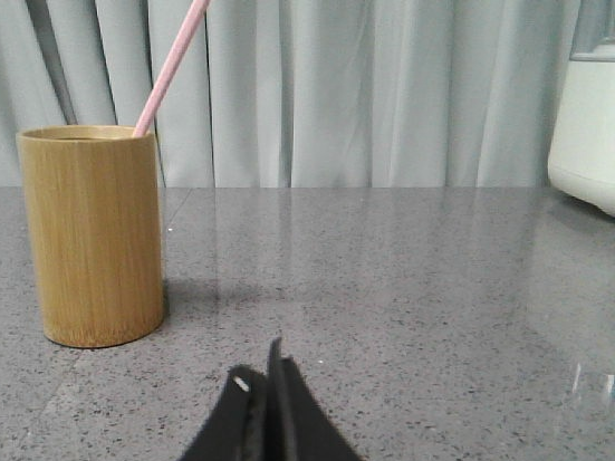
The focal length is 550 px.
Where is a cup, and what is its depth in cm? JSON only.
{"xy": [87, 175], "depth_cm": 31.3}
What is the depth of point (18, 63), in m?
0.720
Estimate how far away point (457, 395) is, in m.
0.298
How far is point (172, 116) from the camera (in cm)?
74.8
